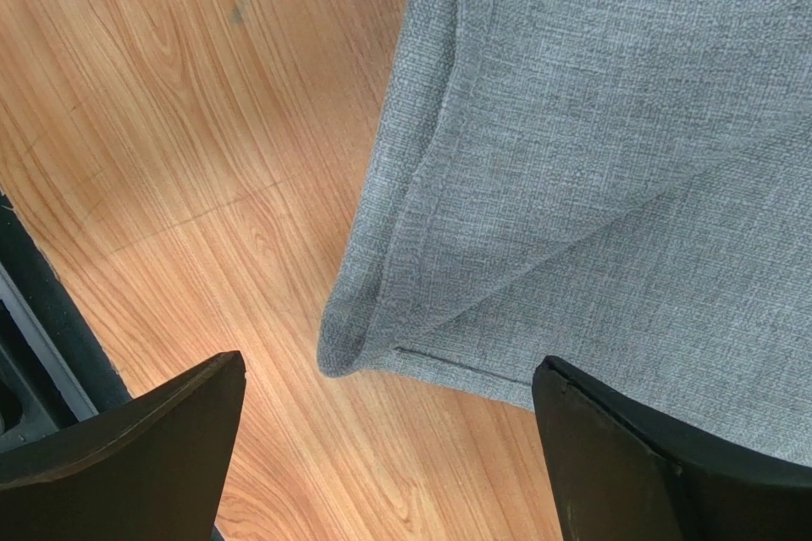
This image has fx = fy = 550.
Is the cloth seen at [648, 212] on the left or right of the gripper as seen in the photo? right
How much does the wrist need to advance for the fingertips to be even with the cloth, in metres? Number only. 0.040
